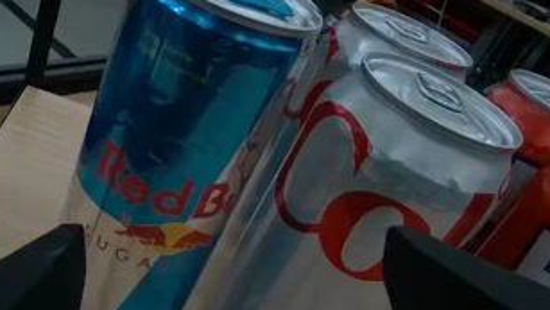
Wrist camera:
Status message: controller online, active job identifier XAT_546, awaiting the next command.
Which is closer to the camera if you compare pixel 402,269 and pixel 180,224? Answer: pixel 402,269
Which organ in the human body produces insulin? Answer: The pancreas
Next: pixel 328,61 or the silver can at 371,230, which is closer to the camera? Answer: the silver can at 371,230
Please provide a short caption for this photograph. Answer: Gripper approaching a group of beverage cans
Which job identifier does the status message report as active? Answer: The active job identifier is XAT_546.
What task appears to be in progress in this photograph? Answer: Picking up a drink can
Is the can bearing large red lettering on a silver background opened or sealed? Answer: Sealed
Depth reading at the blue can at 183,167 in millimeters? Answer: 158 mm
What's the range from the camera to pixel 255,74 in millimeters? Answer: 145 mm
